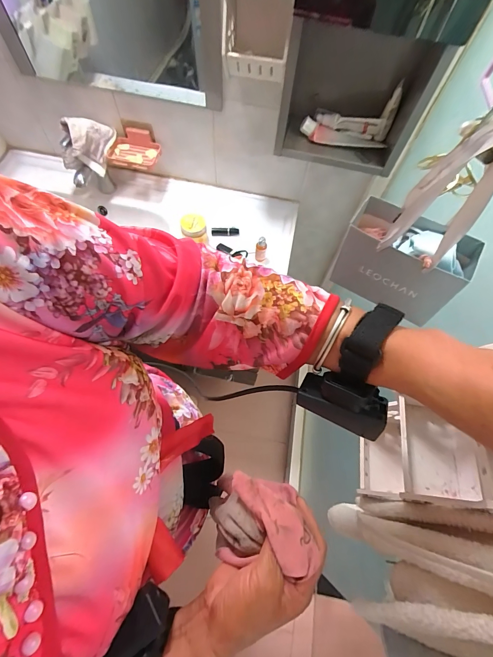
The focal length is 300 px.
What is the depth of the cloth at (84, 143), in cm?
76.7
